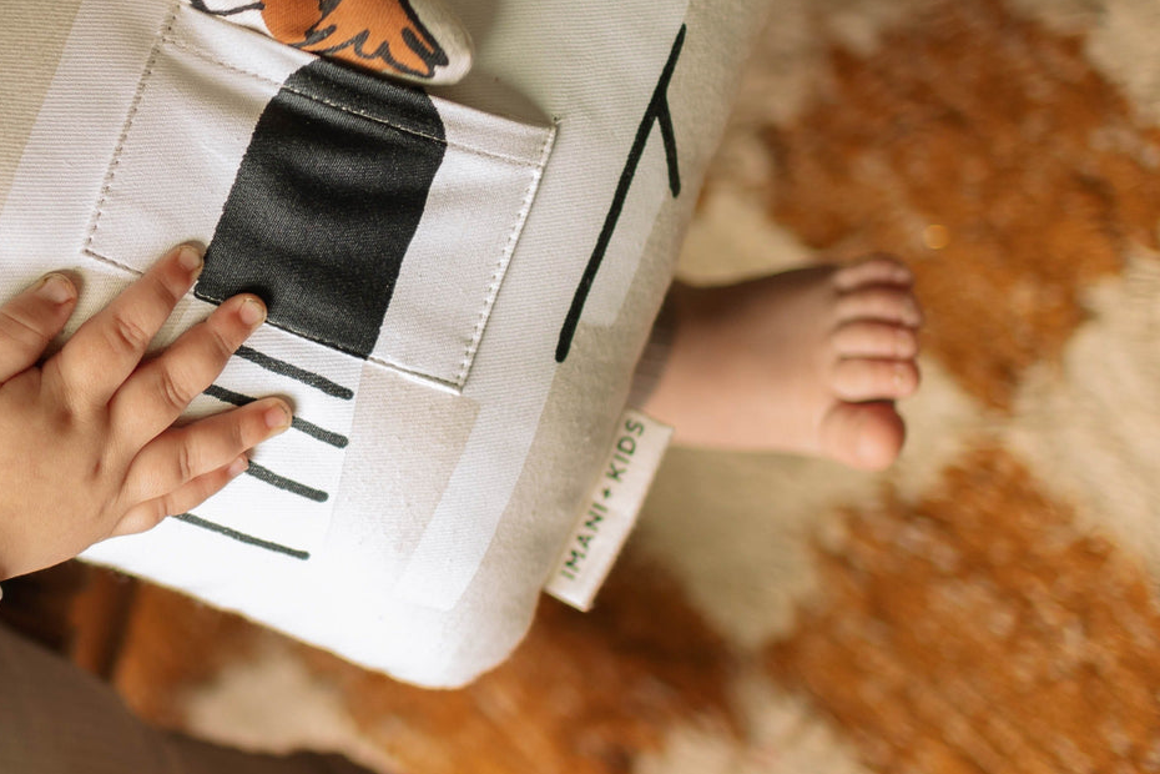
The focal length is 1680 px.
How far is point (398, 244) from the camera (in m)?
0.442
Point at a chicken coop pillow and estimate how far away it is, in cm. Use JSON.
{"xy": [296, 190], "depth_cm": 44.2}
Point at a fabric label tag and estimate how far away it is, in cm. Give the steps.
Pixel: (609, 509)
Edges: (566, 602), (652, 418)
Apparent size = sqrt((652 - 566)^2 + (602 - 418)^2) = 203 px
True size: about 6.3 cm
Distance from the camera = focal length * true size / apparent size = 1680 * 6.3 / 203 = 52.1 cm
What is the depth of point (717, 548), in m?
0.677
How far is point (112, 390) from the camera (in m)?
0.448
